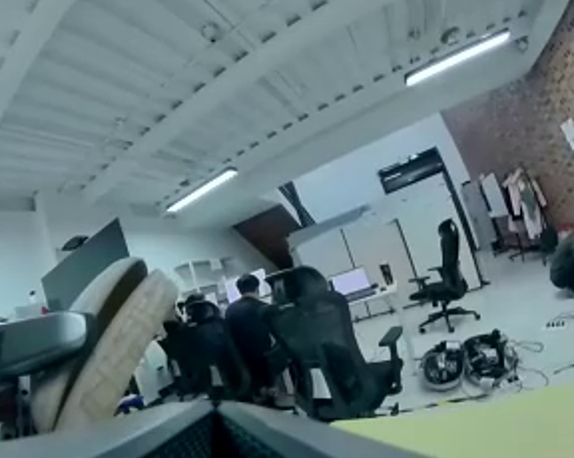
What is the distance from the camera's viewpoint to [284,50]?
7.281 ft

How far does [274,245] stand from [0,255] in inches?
148.52

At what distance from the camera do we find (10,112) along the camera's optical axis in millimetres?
1641

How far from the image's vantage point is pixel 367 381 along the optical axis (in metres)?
1.32

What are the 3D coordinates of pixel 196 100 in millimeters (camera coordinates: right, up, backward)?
(-776, 1170, -2511)

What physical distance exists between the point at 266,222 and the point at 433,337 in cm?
294.2

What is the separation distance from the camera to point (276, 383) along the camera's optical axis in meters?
2.22

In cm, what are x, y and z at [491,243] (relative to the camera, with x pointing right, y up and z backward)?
(464.4, -27.3, -641.3)

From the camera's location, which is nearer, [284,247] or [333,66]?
[333,66]

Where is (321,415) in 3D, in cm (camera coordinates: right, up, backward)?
(20.5, -92.4, -136.3)

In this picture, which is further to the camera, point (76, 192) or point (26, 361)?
point (76, 192)

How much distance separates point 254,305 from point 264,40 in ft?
6.93

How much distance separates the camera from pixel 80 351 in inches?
5.69

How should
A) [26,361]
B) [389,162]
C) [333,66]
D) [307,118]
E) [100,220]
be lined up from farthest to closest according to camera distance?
1. [389,162]
2. [307,118]
3. [100,220]
4. [333,66]
5. [26,361]

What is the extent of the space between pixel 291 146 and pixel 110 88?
2.54 metres

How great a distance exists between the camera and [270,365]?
2.11 m

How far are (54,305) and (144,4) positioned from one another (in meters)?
2.23

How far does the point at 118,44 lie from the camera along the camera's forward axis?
166.8 cm

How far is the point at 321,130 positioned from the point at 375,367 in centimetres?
315.6

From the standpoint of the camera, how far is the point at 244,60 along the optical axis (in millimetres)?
2317

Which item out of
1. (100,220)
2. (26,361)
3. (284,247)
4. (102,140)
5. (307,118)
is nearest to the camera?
(26,361)

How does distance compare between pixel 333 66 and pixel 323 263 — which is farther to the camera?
pixel 323 263

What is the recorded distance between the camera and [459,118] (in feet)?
18.86
